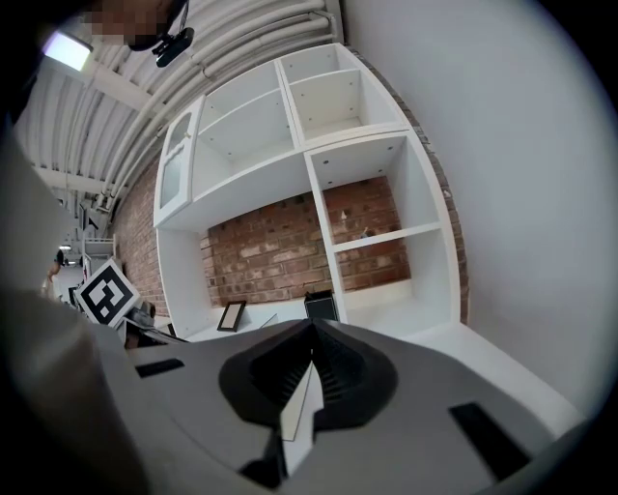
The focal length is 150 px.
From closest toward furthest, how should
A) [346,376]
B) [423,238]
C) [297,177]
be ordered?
[346,376]
[423,238]
[297,177]

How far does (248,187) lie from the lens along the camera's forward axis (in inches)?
16.62

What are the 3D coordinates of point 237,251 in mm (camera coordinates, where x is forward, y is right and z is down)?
(702, -387, 23)

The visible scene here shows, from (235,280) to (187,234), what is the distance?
0.345 meters

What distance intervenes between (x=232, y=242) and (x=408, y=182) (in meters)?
0.796

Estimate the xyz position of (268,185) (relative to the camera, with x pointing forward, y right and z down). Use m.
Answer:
(0.445, -0.141, -0.203)

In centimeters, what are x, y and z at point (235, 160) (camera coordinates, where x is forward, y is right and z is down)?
(63.5, -39.7, -45.0)

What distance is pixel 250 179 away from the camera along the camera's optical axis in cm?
38.5

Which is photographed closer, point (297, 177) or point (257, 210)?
point (297, 177)

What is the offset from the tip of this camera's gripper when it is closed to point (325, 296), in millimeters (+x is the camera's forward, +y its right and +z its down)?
(309, 47, 91)

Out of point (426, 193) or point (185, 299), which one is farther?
point (185, 299)

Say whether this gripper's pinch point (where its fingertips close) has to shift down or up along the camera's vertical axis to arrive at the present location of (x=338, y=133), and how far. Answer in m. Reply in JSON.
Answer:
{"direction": "up", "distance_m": 0.335}

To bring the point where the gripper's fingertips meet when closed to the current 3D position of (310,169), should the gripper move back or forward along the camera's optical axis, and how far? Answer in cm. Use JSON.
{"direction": "forward", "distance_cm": 21.5}

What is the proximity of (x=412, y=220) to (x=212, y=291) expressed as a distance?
101.2 centimetres

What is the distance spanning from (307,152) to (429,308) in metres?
0.545

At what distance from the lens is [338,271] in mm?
314

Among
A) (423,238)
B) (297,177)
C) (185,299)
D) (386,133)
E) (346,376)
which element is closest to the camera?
(346,376)

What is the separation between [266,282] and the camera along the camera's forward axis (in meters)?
0.665

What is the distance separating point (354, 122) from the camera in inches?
20.57

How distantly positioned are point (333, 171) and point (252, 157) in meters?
0.465

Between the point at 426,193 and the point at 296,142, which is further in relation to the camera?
the point at 296,142

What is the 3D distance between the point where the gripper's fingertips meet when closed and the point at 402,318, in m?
0.386

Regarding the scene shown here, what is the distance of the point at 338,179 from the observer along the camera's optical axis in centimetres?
47.0

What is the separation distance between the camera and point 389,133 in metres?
0.282

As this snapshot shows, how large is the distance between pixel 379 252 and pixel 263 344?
1.906 feet

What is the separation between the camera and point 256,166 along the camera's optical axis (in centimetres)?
34.9

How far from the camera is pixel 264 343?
2.56 inches
